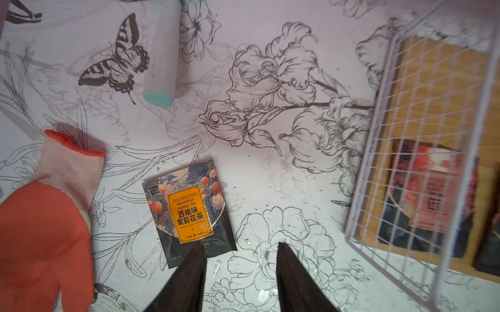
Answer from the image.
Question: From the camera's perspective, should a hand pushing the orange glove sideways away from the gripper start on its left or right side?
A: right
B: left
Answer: A

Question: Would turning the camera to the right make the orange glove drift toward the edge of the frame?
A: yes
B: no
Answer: A

